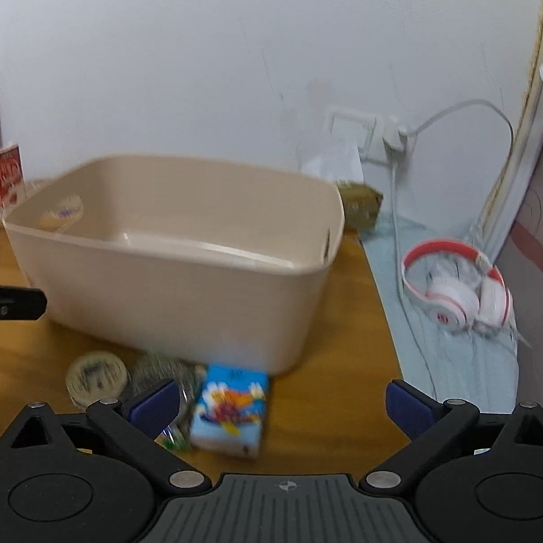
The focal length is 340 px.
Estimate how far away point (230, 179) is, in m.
0.365
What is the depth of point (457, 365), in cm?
46.1
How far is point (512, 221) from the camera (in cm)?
58.5
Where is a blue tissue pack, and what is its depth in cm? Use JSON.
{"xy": [229, 413], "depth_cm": 22.9}
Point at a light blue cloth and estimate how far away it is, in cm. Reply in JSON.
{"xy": [472, 367], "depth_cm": 45.5}
